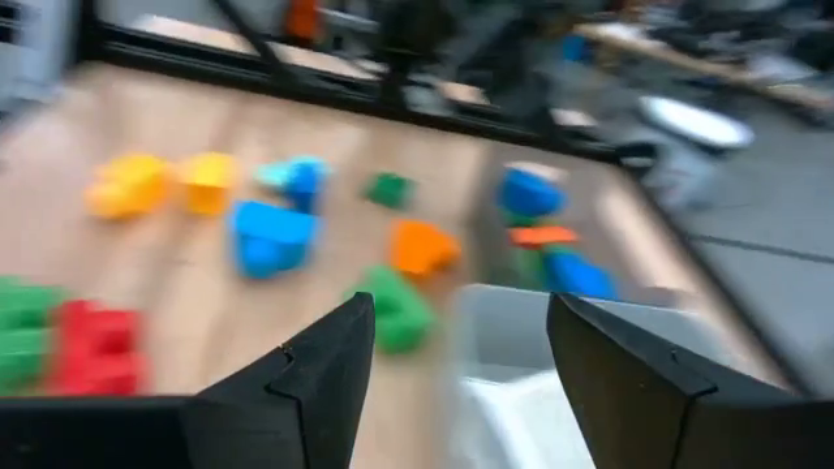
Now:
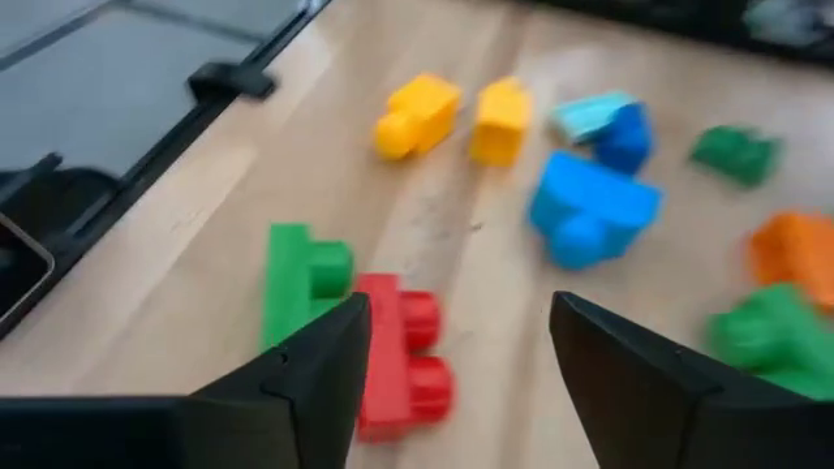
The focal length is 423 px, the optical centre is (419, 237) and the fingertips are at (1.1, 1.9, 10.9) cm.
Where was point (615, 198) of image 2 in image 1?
[285, 227]
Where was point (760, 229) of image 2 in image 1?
[392, 236]
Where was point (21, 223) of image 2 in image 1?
out of view
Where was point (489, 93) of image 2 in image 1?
[196, 162]
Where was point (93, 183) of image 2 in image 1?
out of view
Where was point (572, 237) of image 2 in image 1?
[254, 258]
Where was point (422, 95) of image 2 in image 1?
[136, 169]
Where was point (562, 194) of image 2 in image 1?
[242, 229]
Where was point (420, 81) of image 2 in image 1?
[135, 158]
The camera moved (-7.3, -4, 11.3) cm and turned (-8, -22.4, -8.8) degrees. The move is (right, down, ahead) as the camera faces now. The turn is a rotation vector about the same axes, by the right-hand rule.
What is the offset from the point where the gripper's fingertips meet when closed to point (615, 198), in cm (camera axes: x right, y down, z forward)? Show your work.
Match in image 1: (285, 227)
Lens distortion: small
Corrected for the turn = (285, 227) rotated by (8, 22.4, 8.8) degrees = (461, 161)
Disparity in x = 461 - 615 = -154 px
Pixels from centre = 461 - 419 = 42 px
Depth = (focal length · move right - pixels from centre · move ahead) / disparity = (423 · (-7.3) - 42 · 11.3) / (-154) = (-3087.9 - 474.6) / (-154) = -3562.5 / (-154) = 23.1 cm
Right of the camera = (x - centre x) · depth / focal length = (615 - 419) · 23.1 / 423 = 10.7 cm
Down from the camera = (y - centre y) · depth / focal length = (198 - 237) · 23.1 / 423 = -2.1 cm
Offset = (right, down, depth) - fingertips = (10.7, -2.1, 23.1) - (1.1, 1.9, 10.9) = (9.6, -4.0, 12.2) cm
If I closed now, would that point be between the fingertips? no
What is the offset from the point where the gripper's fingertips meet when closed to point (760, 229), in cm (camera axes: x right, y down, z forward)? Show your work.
Match in image 1: (392, 236)
Lens distortion: small
Corrected for the turn = (392, 236) rotated by (8, 22.4, 8.8) degrees = (568, 183)
Disparity in x = 568 - 760 = -192 px
Pixels from centre = 568 - 419 = 149 px
Depth = (focal length · move right - pixels from centre · move ahead) / disparity = (423 · (-7.3) - 149 · 11.3) / (-192) = (-3087.9 - 1683.7) / (-192) = -4771.6 / (-192) = 24.9 cm
Right of the camera ≈ 20.4 cm
Down from the camera ≈ -0.4 cm
Offset = (right, down, depth) - fingertips = (20.4, -0.4, 24.9) - (1.1, 1.9, 10.9) = (19.3, -2.3, 14.0) cm
If I closed now, would that point be between the fingertips? no
